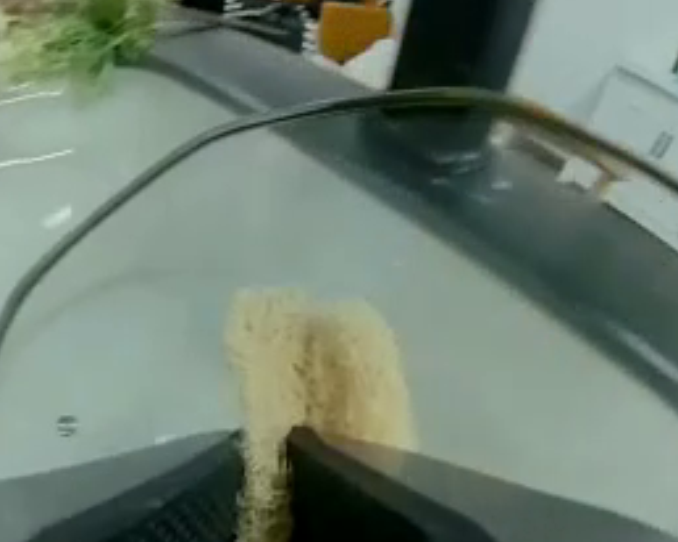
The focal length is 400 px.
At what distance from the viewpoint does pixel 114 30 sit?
0.202m

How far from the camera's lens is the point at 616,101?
5.067 feet

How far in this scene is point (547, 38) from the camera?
6.525 feet

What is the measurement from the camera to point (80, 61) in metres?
0.198

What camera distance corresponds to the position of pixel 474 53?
14.8 cm

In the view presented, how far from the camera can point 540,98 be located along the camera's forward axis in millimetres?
2180

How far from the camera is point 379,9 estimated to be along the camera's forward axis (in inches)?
96.48

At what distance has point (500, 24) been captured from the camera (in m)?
0.142
